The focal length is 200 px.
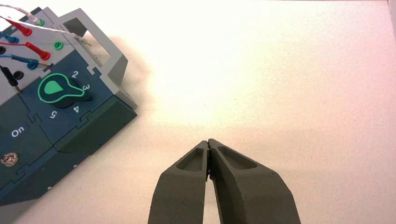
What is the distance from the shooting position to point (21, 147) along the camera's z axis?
0.823ft

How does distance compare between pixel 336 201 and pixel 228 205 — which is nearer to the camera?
pixel 228 205

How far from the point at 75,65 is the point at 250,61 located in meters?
0.280

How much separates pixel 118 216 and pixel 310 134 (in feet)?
1.079

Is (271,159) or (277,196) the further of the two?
(271,159)

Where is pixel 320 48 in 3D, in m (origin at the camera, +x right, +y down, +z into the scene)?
(0.224, -0.113, 0.356)

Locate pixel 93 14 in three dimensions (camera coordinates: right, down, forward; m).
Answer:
(-0.212, -0.199, 0.406)

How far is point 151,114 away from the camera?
1.126ft

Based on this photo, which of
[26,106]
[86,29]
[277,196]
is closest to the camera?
[277,196]

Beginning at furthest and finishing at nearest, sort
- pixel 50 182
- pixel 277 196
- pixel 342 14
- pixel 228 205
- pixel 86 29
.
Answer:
pixel 342 14 → pixel 86 29 → pixel 50 182 → pixel 228 205 → pixel 277 196

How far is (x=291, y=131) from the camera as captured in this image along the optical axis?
0.321 metres

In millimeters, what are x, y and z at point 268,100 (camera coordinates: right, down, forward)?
(121, -18, 337)

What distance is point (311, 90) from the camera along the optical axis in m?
0.336

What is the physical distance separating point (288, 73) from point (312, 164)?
6.16 inches

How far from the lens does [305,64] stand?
1.147ft

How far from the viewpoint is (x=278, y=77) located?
34.7cm

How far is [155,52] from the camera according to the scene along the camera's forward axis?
1.230ft

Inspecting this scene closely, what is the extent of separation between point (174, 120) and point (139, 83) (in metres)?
0.097

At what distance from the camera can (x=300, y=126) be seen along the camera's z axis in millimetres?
322

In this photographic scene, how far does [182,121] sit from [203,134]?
0.041 m

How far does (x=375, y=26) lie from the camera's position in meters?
0.360

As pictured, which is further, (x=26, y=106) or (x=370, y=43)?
(x=370, y=43)

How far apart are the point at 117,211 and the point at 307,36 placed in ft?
1.456
